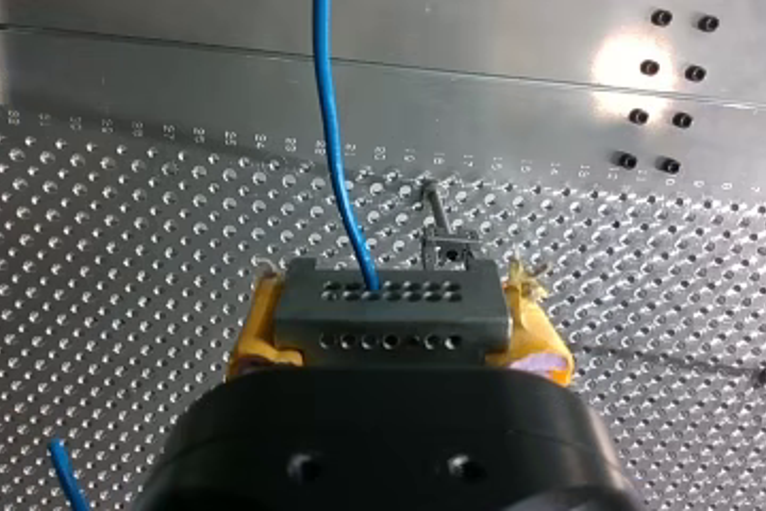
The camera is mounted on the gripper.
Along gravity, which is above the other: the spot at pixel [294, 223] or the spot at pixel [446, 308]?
the spot at pixel [446, 308]
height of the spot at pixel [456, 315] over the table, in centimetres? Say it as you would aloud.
thirty-two centimetres
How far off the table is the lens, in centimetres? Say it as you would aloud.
forty-three centimetres
